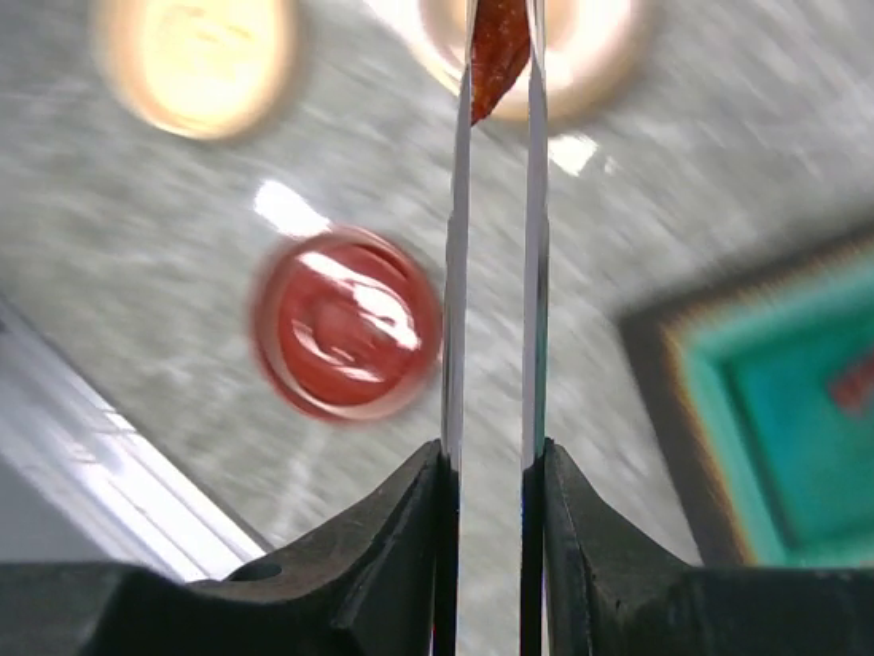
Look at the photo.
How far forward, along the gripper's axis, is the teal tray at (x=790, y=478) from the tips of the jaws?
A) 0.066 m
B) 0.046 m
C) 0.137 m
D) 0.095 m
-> D
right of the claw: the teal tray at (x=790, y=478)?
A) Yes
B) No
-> A
